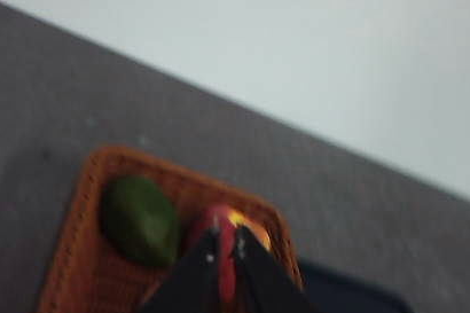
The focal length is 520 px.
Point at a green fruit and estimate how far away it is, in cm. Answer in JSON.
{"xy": [140, 221], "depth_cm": 40.9}
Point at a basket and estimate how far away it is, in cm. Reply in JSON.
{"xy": [94, 288], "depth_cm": 39.6}
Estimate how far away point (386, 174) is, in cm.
86.2
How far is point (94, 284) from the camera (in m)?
0.398
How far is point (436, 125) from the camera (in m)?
0.858
